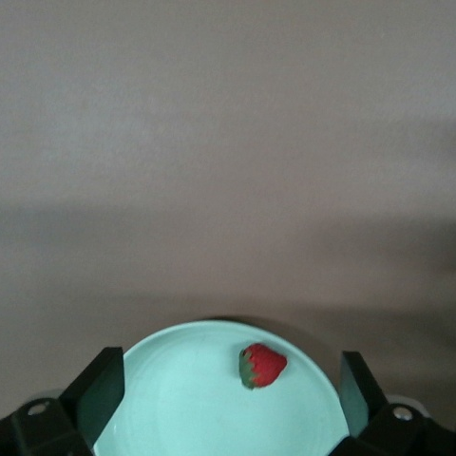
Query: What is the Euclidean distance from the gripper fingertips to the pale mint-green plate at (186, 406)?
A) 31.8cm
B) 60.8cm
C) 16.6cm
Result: C
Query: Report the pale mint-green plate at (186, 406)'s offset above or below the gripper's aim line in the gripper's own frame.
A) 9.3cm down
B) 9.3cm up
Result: A
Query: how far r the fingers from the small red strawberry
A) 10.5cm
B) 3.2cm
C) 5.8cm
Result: A
